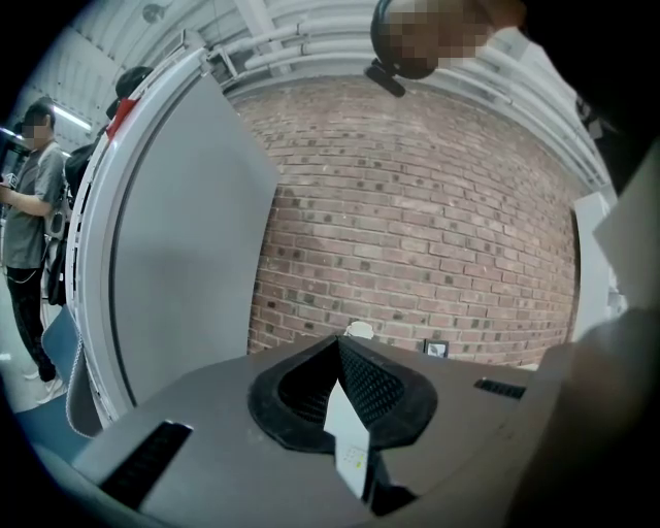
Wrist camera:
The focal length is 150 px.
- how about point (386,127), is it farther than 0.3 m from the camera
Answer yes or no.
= Yes.
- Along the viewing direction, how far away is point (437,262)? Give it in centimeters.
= 55.4
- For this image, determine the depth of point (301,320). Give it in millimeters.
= 613
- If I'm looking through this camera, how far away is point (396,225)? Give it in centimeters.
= 58.7
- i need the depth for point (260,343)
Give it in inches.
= 24.9
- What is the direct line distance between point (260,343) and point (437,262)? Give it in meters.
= 0.845
